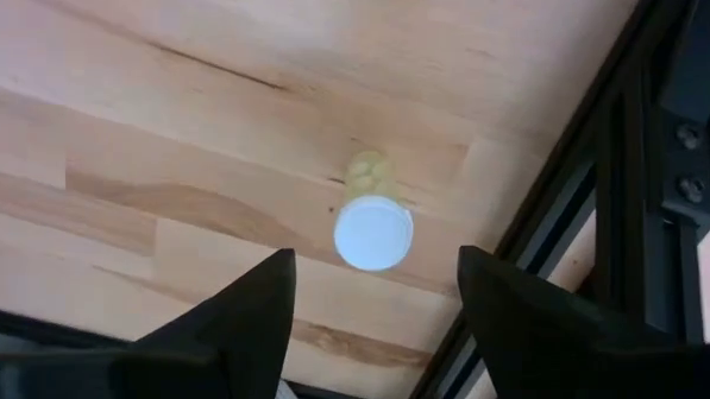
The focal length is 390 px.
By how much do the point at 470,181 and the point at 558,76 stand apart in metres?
0.061

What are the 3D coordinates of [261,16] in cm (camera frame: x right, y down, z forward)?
(-4.1, -8.0, 16.7)

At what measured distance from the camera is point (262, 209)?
0.698 feet

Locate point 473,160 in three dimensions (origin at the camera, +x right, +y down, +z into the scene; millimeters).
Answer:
(59, -19, 194)

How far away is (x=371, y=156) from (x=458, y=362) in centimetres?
13.9

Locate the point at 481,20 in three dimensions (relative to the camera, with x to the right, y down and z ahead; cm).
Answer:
(5.3, -7.6, 16.3)

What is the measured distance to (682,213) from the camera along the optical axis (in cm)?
11.1

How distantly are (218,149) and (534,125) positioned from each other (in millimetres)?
156

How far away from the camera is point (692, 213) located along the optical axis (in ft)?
0.363

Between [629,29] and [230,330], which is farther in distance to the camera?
[629,29]

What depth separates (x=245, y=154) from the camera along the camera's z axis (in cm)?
19.8

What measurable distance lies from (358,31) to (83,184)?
0.170 meters

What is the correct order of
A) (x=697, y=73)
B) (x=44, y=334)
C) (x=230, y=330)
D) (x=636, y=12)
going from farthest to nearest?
1. (x=44, y=334)
2. (x=636, y=12)
3. (x=697, y=73)
4. (x=230, y=330)

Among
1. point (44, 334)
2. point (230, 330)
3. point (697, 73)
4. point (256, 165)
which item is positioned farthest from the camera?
point (44, 334)

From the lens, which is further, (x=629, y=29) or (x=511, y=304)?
(x=629, y=29)

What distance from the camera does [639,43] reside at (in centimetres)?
14.7

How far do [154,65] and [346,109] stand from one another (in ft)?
0.304

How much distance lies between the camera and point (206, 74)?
7.06 inches

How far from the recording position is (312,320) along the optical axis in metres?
0.248

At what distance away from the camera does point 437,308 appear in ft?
0.785

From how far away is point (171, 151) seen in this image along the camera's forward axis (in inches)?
7.81

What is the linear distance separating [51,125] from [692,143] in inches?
10.72
